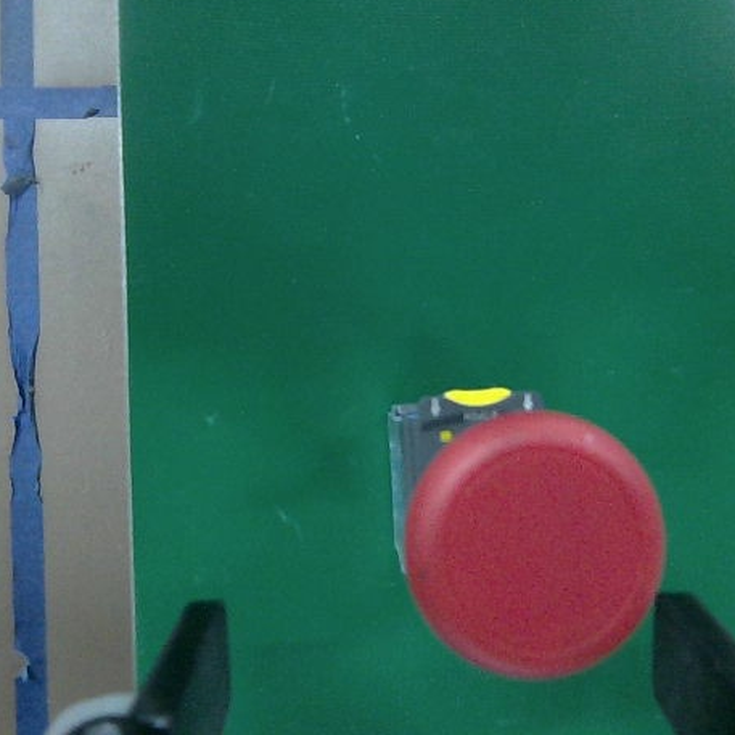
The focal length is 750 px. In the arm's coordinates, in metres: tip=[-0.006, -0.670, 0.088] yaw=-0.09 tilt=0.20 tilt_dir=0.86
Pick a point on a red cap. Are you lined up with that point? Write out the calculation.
Red cap: at (534, 544)
Where the gripper would land: (436, 618)
Gap right in the picture ~ 0.014 m
Gap up in the picture ~ 0.020 m
Picture right, in the arm's axes = (cos(yaw), sin(yaw)) = (cos(-0.09), sin(-0.09)) = (0.996, -0.090)
Picture up, in the arm's axes = (-sin(yaw), cos(yaw)) = (0.090, 0.996)
Move = gap right * picture right + gap up * picture up = 0.014 * (0.996, -0.090) + 0.020 * (0.090, 0.996) = (0.016, 0.019) m
Goal = tip + move = (-0.006, -0.670) + (0.016, 0.019) = (0.010, -0.651) m
Distance to move = sqrt(0.016**2 + 0.019**2) = 0.025 m
Lined up (within 0.02 m)? 0.025 >= 0.02, so no
